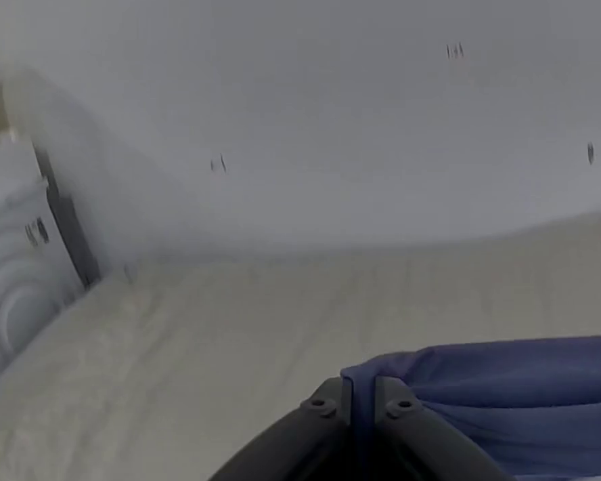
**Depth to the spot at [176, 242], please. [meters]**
1.170 m.

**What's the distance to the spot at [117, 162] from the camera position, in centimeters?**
110.0 cm.

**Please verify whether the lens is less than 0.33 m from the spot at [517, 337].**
No.

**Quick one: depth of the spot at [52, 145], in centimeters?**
114.5 cm.

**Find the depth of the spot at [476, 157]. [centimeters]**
83.7 cm.

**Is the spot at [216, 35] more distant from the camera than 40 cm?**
Yes.

